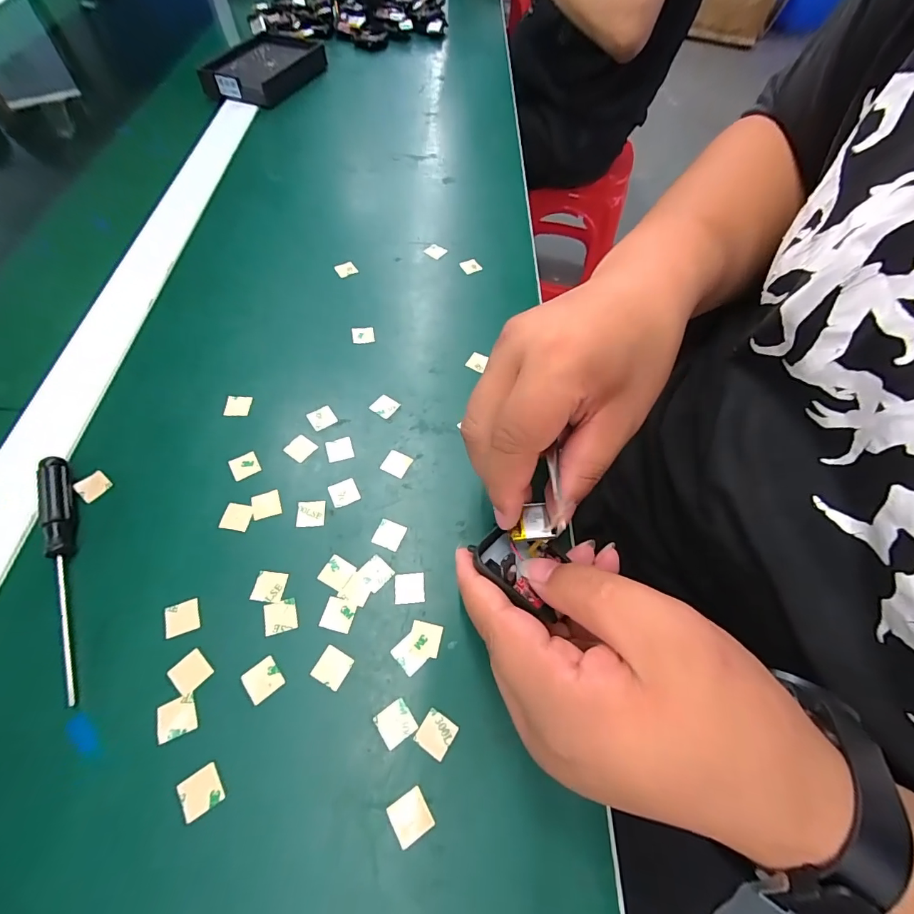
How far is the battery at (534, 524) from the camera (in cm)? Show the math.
Edge pixels: (511, 532), (557, 532)
Real size across the view ≈ 2.2 cm
Size in pixels = 557 − 511 = 46 px
Focal length ≈ 430 px
Distance from the camera = focal length × real size / size in pixels = 430 × 2.2 / 46 = 20.6 cm
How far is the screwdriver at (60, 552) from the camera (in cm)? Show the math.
Edge pixels: (49, 456), (76, 706)
Real size across the view ≈ 12.7 cm
Size in pixels = √((76 − 49)² + (706 − 456)²) = 251 px
Distance from the camera = focal length × real size / size in pixels = 430 × 12.7 / 251 = 21.8 cm
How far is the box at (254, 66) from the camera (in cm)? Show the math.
Edge pixels: (216, 100), (316, 41)
Real size across the view ≈ 14.2 cm
Size in pixels = √((316 − 216)² + (100 − 41)²) = 116 px
Distance from the camera = focal length × real size / size in pixels = 430 × 14.2 / 116 = 52.6 cm
